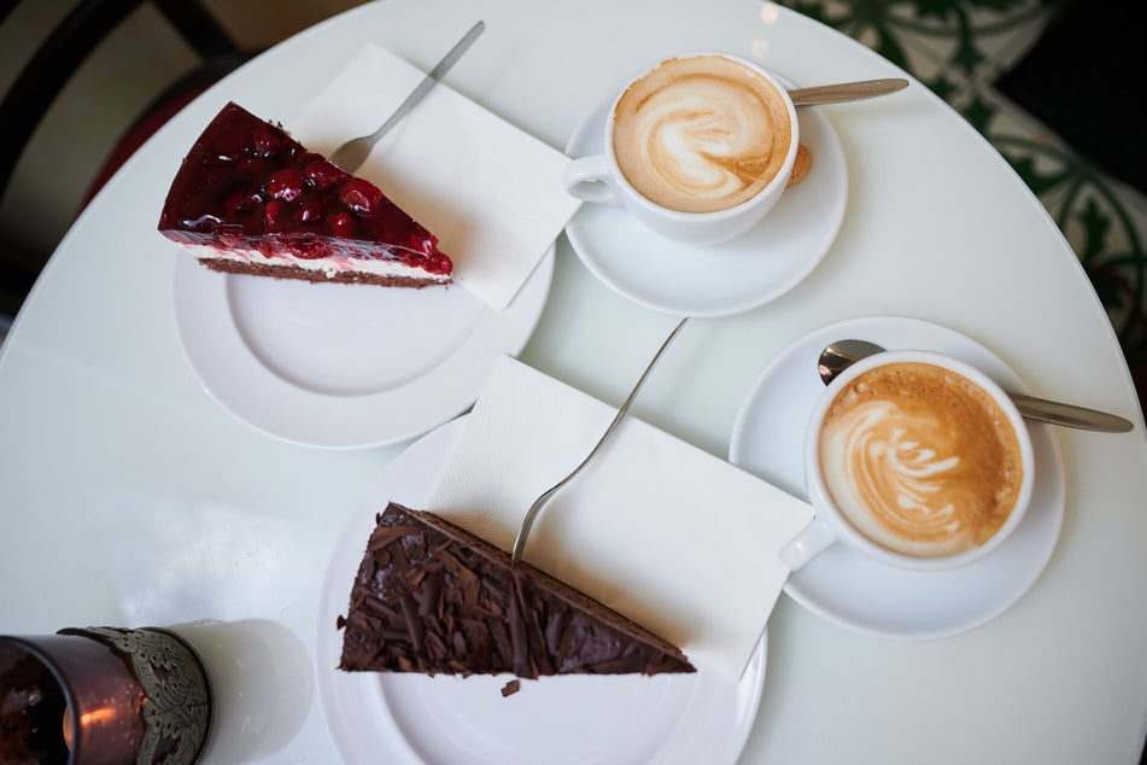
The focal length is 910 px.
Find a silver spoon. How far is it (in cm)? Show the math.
Pixel: (1022, 401)
Edges: (821, 352), (1130, 427)
Apparent span = √((1130 - 821)² + (427 - 352)²) = 318 px
Real span ≈ 13.6 cm
Distance = focal length × real span / apparent span = 910 × 13.6 / 318 = 38.9 cm
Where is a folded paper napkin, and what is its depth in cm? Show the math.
Pixel: (622, 513)
Edges: (463, 426), (774, 600)
Apparent span = √((774 - 463)² + (600 - 426)²) = 356 px
Real span ≈ 15.9 cm
Distance = focal length × real span / apparent span = 910 × 15.9 / 356 = 40.6 cm
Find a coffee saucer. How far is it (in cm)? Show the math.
Pixel: (856, 572)
Edges: (779, 355), (994, 615)
Apparent span = √((994 - 779)² + (615 - 355)²) = 337 px
Real span ≈ 14.4 cm
Distance = focal length × real span / apparent span = 910 × 14.4 / 337 = 38.9 cm
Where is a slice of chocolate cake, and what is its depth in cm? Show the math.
Pixel: (479, 612)
Edges: (356, 583), (691, 665)
Apparent span = √((691 - 356)² + (665 - 583)²) = 345 px
Real span ≈ 15.0 cm
Distance = focal length × real span / apparent span = 910 × 15.0 / 345 = 39.6 cm
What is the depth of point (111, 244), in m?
0.510
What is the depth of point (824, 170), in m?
0.442
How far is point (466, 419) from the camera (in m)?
0.418
